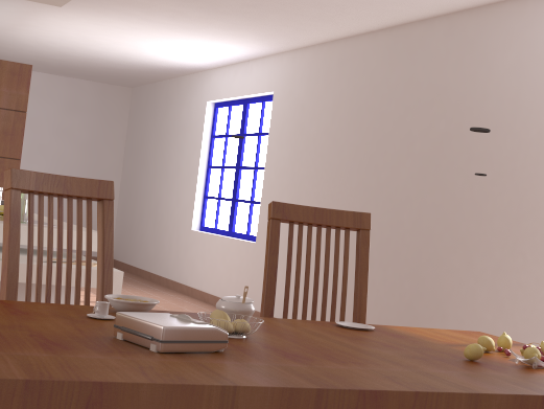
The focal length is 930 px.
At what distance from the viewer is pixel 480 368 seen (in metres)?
2.07

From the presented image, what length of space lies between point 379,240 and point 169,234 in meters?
4.55

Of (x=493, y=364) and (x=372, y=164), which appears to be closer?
(x=493, y=364)

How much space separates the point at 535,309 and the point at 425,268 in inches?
43.1

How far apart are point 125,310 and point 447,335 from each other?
95cm

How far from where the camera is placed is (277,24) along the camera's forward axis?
7.34m

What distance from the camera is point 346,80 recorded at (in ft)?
24.6

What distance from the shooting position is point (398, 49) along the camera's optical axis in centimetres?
684

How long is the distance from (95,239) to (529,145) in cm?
255

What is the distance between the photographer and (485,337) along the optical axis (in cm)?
236

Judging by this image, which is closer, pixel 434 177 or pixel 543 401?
pixel 543 401

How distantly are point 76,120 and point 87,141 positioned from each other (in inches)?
12.5

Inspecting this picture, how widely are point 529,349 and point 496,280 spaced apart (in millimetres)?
3468

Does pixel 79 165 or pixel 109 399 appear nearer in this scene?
pixel 109 399

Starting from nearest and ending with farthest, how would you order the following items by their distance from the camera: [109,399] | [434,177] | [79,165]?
[109,399], [434,177], [79,165]

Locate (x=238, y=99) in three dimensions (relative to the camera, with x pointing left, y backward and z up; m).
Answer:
(0.35, -9.70, 1.09)

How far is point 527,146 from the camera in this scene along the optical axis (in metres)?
5.45

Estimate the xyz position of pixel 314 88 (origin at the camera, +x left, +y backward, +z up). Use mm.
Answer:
(-368, -7968, 998)

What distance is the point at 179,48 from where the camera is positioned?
9085 millimetres

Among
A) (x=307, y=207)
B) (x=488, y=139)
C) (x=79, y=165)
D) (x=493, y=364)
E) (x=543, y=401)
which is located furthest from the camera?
(x=79, y=165)

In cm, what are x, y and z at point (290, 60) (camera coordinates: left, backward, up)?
(-17, -845, 132)

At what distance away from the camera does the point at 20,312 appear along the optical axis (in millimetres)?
2067

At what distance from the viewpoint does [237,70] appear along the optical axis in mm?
9566
